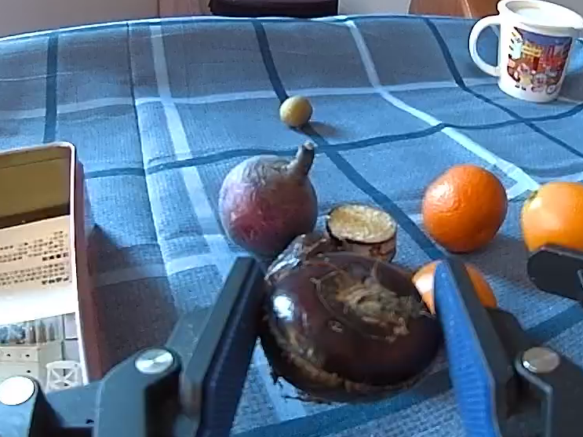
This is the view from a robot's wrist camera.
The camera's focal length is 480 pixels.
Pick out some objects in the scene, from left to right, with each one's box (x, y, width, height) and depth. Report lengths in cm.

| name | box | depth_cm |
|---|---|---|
| purple round vegetable | [218, 143, 100, 115] | 21.9 |
| small yellow fruit | [279, 96, 33, 33] | 38.2 |
| cut root vegetable piece | [326, 203, 71, 58] | 22.0 |
| orange fruit | [422, 165, 86, 88] | 23.4 |

